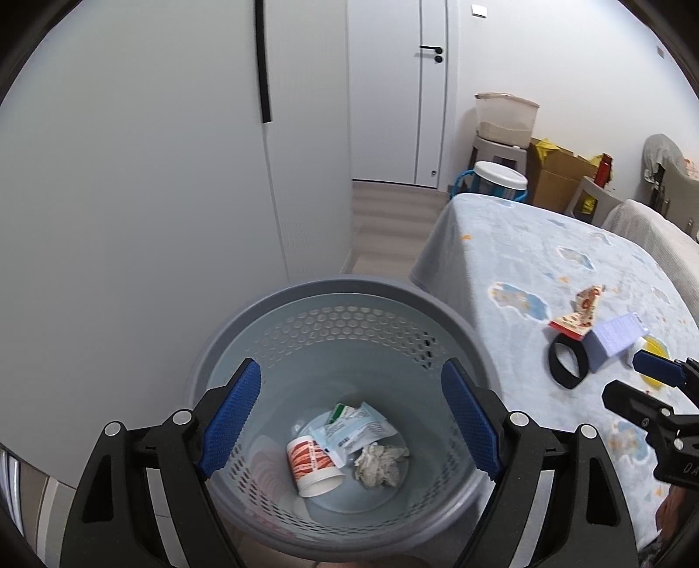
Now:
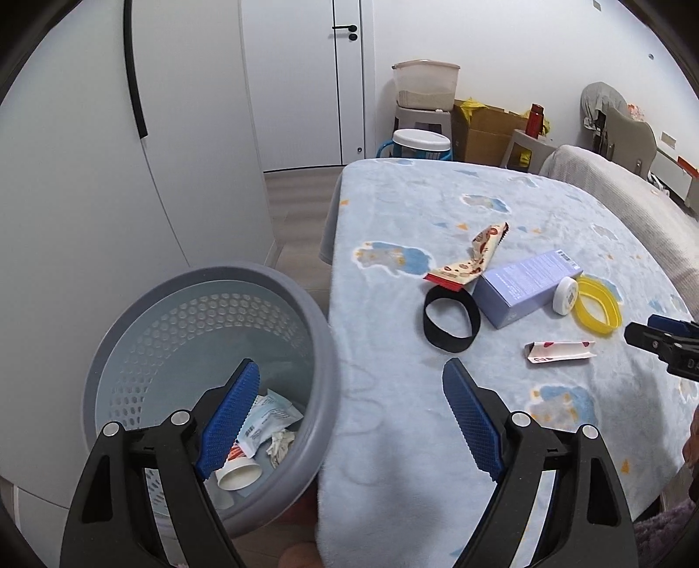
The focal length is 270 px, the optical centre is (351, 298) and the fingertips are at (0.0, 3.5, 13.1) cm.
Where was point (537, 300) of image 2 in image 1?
[620, 354]
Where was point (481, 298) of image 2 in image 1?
[587, 347]
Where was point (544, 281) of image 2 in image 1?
[627, 339]
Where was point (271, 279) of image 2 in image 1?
[429, 303]
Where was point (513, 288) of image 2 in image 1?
[610, 343]
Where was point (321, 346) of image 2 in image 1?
[492, 374]
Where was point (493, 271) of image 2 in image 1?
[597, 327]
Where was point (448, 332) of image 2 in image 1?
[571, 373]
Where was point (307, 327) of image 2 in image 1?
[473, 355]
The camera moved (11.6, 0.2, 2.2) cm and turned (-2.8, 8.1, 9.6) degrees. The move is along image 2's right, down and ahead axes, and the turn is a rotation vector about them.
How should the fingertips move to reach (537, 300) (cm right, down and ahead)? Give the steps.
Same point in image 1: (620, 354)
Lens distortion: too large to triangulate
Depth ≈ 21.1 cm
Right of the camera ≈ 17.7 cm
Down from the camera ≈ 0.2 cm
Offset = (right, down, depth) - fingertips = (17.7, 0.2, 21.1) - (0.0, 3.5, 13.1) = (17.7, -3.3, 8.0) cm
Is that point where the fingertips would close? no
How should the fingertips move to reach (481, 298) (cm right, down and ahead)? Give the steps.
Same point in image 1: (587, 347)
Lens distortion: too large to triangulate
Depth ≈ 22.5 cm
Right of the camera ≈ 11.9 cm
Down from the camera ≈ 0.0 cm
Offset = (right, down, depth) - fingertips = (11.9, 0.0, 22.5) - (0.0, 3.5, 13.1) = (11.9, -3.5, 9.4) cm
Is that point where the fingertips would close? no
